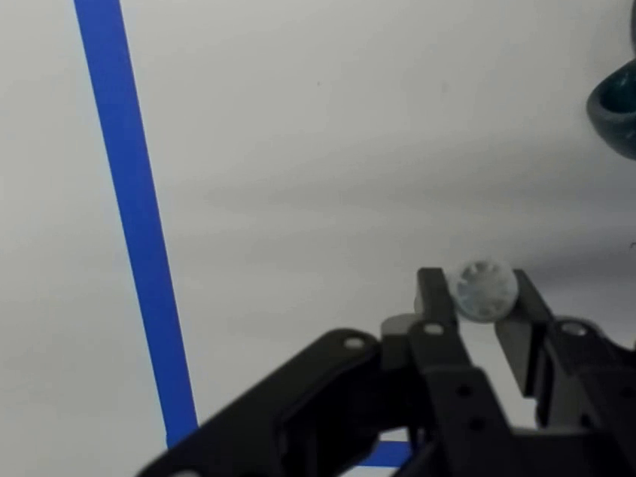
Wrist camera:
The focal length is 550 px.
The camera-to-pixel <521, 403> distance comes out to 330 mm.
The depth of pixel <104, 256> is 338 mm.
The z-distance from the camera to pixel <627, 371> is 98 mm.
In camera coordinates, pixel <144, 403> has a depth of 379 mm.
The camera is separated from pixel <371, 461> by 364 mm.
